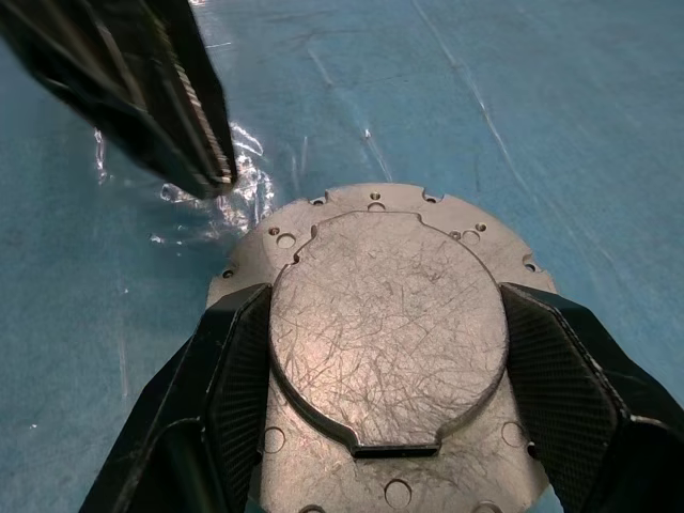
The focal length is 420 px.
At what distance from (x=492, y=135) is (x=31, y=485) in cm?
20.6

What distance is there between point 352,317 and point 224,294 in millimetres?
32

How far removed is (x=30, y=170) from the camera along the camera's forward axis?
0.528 ft

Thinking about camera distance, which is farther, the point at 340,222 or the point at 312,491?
the point at 340,222

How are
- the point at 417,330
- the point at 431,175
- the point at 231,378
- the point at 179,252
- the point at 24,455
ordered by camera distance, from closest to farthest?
the point at 231,378 → the point at 417,330 → the point at 24,455 → the point at 179,252 → the point at 431,175

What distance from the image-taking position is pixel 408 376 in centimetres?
8.4

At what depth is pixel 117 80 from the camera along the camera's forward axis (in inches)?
2.37

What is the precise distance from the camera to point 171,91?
6.3cm

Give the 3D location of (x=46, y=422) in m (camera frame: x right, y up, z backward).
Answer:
(-0.082, -0.045, -0.117)

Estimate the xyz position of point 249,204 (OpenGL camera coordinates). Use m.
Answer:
(-0.035, 0.021, -0.162)

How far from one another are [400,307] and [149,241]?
0.327 feet

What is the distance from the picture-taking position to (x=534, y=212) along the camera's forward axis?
17.1cm

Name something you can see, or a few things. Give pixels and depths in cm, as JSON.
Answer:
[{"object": "lid", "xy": [385, 353], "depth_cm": 8.7}]

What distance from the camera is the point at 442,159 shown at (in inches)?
7.15

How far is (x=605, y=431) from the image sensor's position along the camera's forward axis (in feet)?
0.20

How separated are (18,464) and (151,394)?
0.265ft

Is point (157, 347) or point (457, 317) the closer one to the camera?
point (457, 317)

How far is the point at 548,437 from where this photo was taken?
76 millimetres
